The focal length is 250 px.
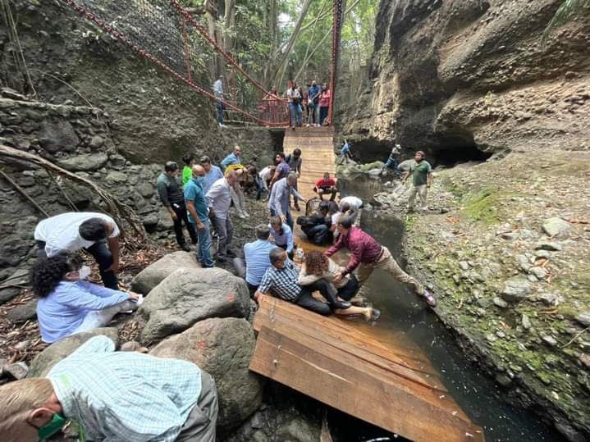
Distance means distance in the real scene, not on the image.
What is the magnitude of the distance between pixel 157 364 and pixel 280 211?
12.3 feet

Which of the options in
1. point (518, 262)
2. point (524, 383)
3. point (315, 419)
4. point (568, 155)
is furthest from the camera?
point (568, 155)

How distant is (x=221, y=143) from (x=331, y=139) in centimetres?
436

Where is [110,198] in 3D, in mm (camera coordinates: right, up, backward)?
(-2866, 346, -3858)

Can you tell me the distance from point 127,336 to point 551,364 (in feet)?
14.7

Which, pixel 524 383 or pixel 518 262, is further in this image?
pixel 518 262

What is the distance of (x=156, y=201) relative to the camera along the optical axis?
4866mm

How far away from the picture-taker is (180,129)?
18.7ft

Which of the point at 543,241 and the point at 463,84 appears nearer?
the point at 543,241

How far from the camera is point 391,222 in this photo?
7.87 m

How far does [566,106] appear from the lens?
640 centimetres

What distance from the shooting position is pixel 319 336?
263 centimetres

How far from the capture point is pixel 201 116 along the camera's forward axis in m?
6.41

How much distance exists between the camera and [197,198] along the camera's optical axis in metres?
3.77

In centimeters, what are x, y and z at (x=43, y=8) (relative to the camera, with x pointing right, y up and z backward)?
(-398, 337, -394)

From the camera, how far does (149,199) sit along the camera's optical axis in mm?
4784

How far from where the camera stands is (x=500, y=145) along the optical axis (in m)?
8.05

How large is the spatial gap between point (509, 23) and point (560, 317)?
30.0 feet

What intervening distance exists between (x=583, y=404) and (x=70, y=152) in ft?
23.1

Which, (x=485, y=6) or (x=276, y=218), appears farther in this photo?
(x=485, y=6)

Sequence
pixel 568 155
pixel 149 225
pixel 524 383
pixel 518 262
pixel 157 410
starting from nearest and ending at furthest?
1. pixel 157 410
2. pixel 524 383
3. pixel 518 262
4. pixel 149 225
5. pixel 568 155

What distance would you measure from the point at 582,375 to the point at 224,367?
3439 millimetres

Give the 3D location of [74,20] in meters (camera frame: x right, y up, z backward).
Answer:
(-3.73, 3.40, -4.20)
